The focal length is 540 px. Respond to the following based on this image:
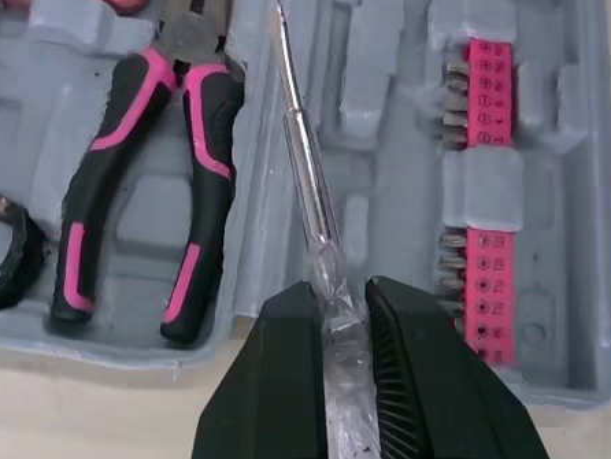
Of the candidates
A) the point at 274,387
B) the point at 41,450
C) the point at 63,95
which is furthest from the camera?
the point at 63,95

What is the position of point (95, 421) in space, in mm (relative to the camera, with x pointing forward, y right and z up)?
(182, -73, -67)

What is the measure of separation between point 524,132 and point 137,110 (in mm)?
143

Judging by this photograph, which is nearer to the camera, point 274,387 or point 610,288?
point 274,387

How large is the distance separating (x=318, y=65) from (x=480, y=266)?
0.315ft

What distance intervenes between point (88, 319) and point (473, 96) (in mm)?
159

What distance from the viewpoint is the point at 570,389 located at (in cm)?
17.0

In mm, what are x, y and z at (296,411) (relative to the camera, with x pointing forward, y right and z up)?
(61, -1, -21)

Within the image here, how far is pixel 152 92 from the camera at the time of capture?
19.7 centimetres

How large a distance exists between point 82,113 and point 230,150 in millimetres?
58

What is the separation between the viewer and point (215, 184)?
191mm

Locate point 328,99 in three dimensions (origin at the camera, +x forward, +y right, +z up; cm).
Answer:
(20.5, 0.8, 4.9)

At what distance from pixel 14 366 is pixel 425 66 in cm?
19.0

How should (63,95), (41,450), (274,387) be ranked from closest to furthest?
1. (274,387)
2. (41,450)
3. (63,95)

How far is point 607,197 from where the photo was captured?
0.19 metres

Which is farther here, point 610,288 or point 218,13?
point 218,13

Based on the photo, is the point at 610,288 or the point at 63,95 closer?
the point at 610,288

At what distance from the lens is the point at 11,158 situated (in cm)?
19.8

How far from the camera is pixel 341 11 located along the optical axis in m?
0.22

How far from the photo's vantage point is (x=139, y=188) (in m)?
0.20

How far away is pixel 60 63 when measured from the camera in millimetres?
208

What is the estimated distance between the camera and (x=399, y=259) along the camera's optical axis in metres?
0.19

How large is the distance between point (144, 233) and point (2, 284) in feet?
0.16
